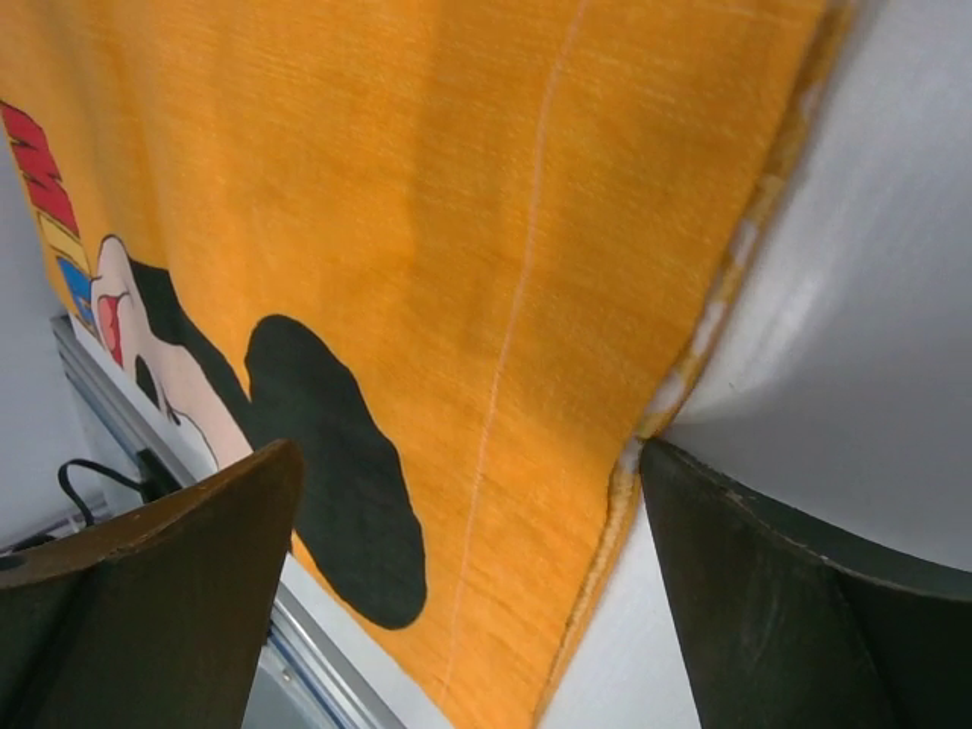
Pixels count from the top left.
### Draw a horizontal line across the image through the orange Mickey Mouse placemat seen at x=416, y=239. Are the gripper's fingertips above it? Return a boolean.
False

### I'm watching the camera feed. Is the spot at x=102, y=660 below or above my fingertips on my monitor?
Below

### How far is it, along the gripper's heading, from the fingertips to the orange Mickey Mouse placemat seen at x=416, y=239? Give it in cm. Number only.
6.0

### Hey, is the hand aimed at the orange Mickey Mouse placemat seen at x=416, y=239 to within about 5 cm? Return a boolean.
True

